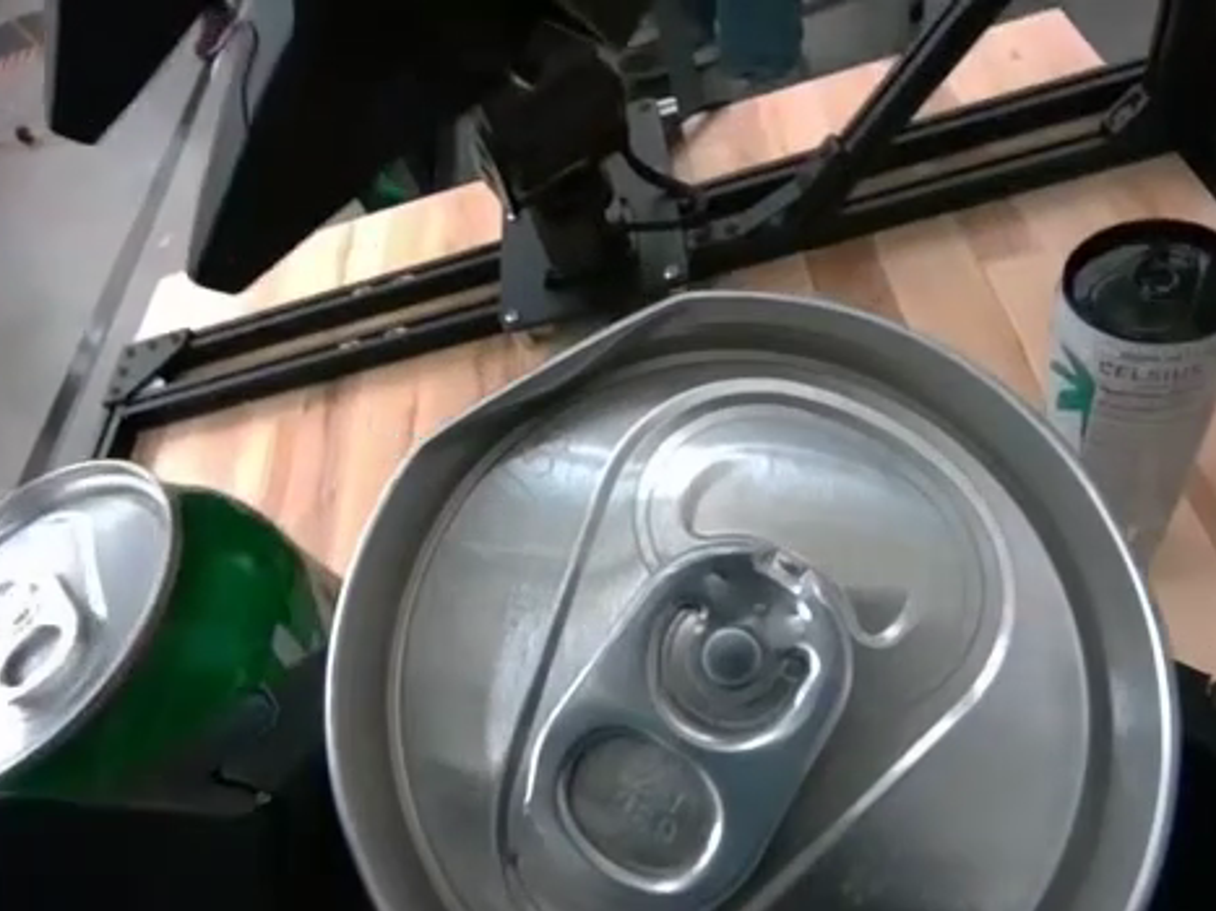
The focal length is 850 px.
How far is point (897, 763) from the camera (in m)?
0.069
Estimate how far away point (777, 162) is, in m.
0.577
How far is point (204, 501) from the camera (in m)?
0.133
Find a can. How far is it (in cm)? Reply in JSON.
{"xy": [1157, 298], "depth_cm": 26.4}
